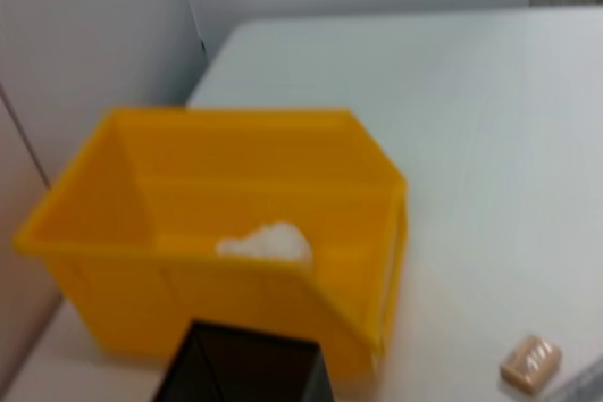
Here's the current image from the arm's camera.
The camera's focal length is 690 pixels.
Input: How much does the eraser near (x=529, y=362) measure along its longest side in centimeters?
Output: 3.5 centimeters
Input: Guess how far the paper ball near (x=266, y=240) is from the lens. Report lengths in centimeters.
Output: 47.9 centimeters
Input: What is the true 3D distance from the eraser near (x=529, y=362) to the pen holder near (x=244, y=388) in centimeters?
Output: 16.9 centimeters
Input: From this vantage point, how far off is the eraser near (x=529, y=362) in centimeters?
Output: 40.8 centimeters
